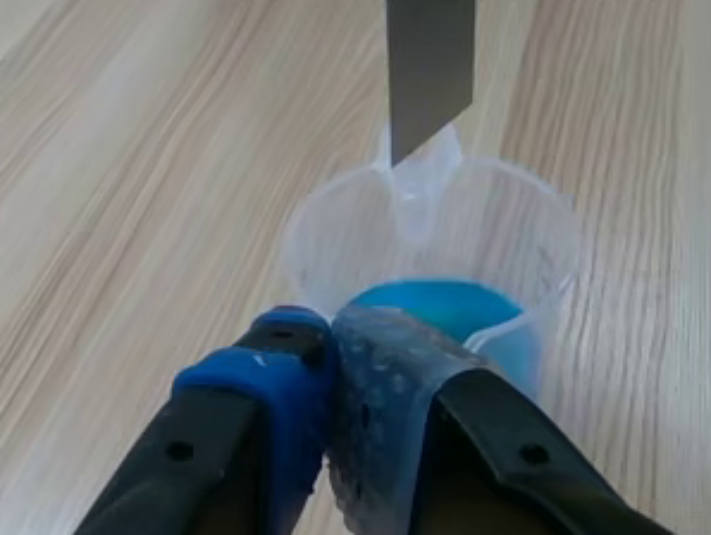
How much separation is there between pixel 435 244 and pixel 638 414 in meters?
0.097

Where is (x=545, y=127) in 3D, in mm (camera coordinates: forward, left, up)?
(501, -94, 69)

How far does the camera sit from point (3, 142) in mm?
531

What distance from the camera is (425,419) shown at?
8.9cm

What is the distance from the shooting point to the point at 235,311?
16.17 inches

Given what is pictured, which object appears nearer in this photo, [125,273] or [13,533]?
[13,533]

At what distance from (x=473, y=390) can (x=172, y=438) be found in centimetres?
2.9

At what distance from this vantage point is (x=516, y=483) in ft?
0.245

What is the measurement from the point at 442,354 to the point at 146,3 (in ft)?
1.978

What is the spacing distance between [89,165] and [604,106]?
0.894 ft

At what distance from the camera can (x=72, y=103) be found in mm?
558

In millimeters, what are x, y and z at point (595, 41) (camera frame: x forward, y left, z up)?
(563, -133, 125)

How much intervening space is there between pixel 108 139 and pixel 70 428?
0.696ft

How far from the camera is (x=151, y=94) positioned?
557 millimetres

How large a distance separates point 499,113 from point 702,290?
157 mm

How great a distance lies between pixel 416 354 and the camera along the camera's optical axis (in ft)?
0.320

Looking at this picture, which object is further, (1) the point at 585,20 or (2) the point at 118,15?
(2) the point at 118,15

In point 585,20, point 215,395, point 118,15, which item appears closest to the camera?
point 215,395

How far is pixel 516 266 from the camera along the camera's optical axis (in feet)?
1.120

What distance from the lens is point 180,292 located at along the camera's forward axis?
0.423m

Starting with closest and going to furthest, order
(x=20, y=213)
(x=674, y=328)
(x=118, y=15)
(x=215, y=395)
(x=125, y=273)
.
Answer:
(x=215, y=395), (x=674, y=328), (x=125, y=273), (x=20, y=213), (x=118, y=15)

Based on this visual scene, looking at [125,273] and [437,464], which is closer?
[437,464]

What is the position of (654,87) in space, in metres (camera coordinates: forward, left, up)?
(0.522, -0.154, 0.092)
